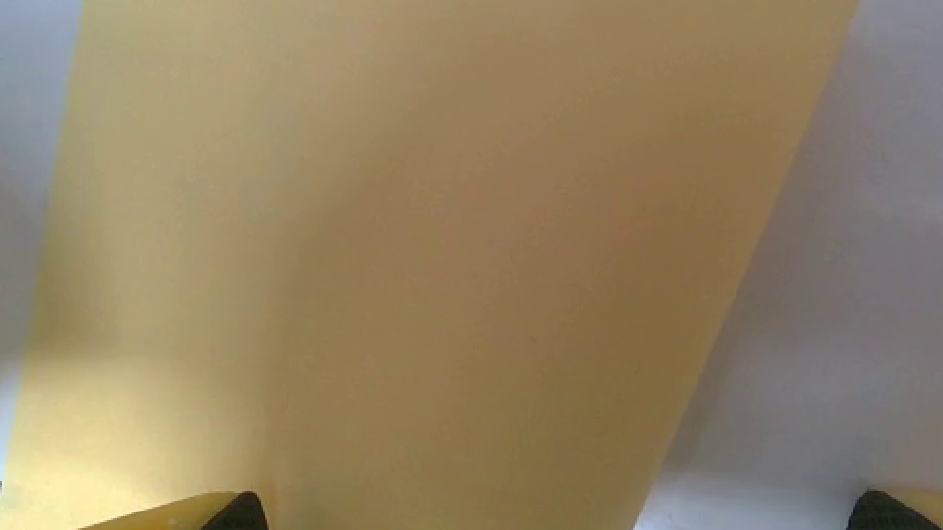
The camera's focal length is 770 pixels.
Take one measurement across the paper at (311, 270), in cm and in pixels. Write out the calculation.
True span ≈ 9.0 cm
Edges: (49, 207), (702, 365)
Span in pixels = √((702 - 49)² + (365 - 207)²) = 672 px
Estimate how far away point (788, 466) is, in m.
0.091
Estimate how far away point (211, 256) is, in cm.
10.2
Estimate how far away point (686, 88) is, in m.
0.086
